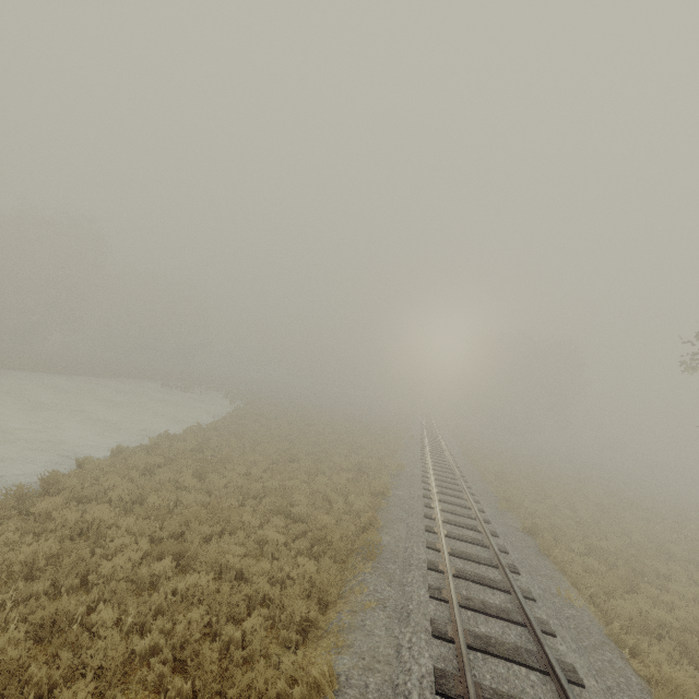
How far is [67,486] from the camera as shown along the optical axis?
1004 cm

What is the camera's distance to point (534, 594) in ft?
27.8

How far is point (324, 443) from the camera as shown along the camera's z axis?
74.4ft

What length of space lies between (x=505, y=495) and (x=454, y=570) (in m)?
10.8

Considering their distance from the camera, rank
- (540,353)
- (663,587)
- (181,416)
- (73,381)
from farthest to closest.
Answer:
(540,353)
(73,381)
(181,416)
(663,587)

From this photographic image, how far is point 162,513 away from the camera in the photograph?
939cm

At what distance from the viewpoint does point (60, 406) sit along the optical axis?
22.5 meters

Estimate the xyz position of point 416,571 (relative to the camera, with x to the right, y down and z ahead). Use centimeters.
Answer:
(163, 539, 848)

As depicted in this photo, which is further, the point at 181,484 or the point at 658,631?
the point at 181,484

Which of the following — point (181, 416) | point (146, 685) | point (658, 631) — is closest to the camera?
point (146, 685)

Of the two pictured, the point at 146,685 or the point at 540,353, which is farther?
the point at 540,353

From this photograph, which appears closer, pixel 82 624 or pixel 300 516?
pixel 82 624

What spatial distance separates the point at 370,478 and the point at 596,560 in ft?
29.3

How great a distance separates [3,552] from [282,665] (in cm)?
603

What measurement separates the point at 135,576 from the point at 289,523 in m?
4.64

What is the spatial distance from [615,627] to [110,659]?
9.99 m

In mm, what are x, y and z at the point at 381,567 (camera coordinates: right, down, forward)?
(795, 5377, 8625)

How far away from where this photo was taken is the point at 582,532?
15.0 m
